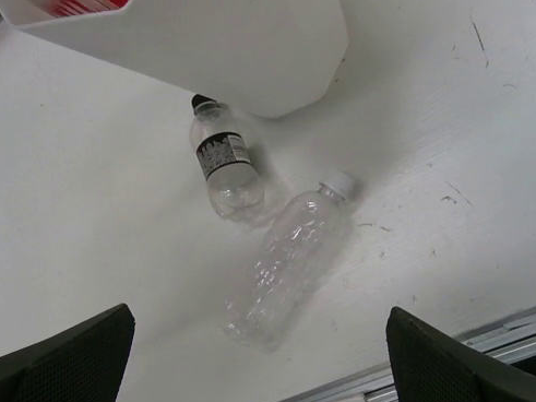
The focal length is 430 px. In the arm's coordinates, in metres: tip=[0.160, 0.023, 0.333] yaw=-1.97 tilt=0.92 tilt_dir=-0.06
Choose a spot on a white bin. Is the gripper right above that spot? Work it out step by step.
White bin: at (265, 57)
Spot straight below the gripper: (395, 272)
Error right in the picture ~ -0.085 m
Error up in the picture ~ 0.178 m
Picture right, in the arm's axes = (cos(yaw), sin(yaw)) = (cos(-1.97), sin(-1.97)) = (-0.389, -0.921)
Picture up, in the arm's axes = (-sin(yaw), cos(yaw)) = (0.921, -0.389)
Move = error right * picture right + error up * picture up = -0.085 * (-0.389, -0.921) + 0.178 * (0.921, -0.389) = (0.197, 0.009) m
Target = tip + move = (0.160, 0.023) + (0.197, 0.009) = (0.357, 0.032) m
Length of the move = sqrt(0.197**2 + 0.009**2) = 0.197 m
Lined up (within 0.02 m)? 0.197 >= 0.02, so no
